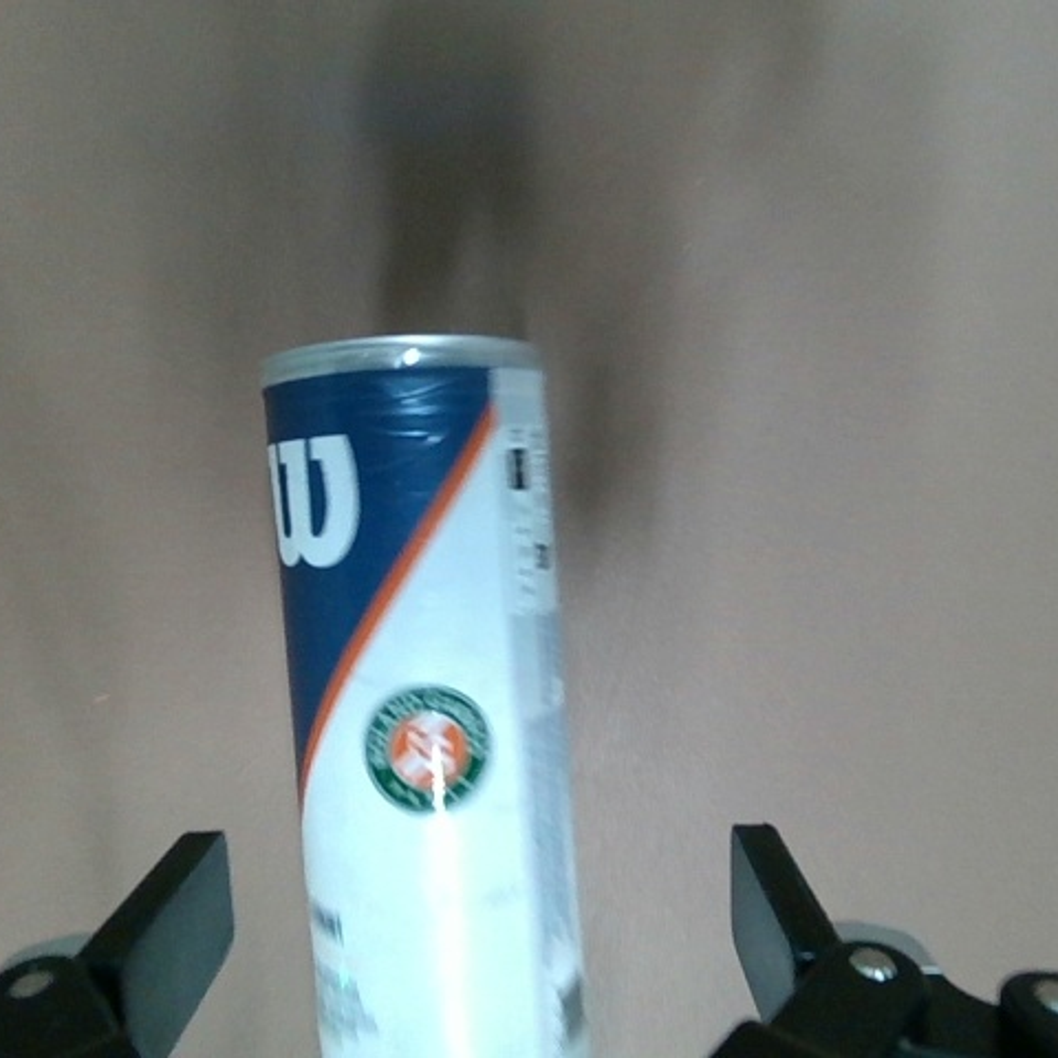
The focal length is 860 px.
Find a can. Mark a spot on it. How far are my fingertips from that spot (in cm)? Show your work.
Where the fingertips would meet: at (482, 843), depth ≈ 16.4 cm
Can: at (408, 439), depth ≈ 16.0 cm
Forward = object depth − fingertip depth = 16.0 − 16.4 = -0.4 cm
Right of the fingertips ≈ -1.3 cm
Down from the fingertips ≈ -7.7 cm
Total distance = √(forward² + right² + down²) = √((-0.4)² + (-1.3)² + (-7.7)²) = 7.8 cm
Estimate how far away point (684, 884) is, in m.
0.288
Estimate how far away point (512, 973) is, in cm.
16.5
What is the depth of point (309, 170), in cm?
26.1
